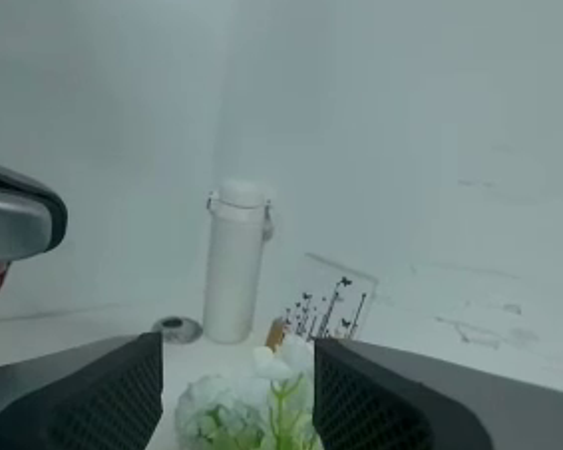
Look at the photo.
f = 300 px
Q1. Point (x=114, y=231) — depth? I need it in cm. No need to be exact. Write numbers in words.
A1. Thirty-eight centimetres.

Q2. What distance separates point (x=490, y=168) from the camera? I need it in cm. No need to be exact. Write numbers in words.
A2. Twenty-one centimetres.

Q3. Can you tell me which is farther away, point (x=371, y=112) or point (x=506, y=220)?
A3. Point (x=371, y=112).

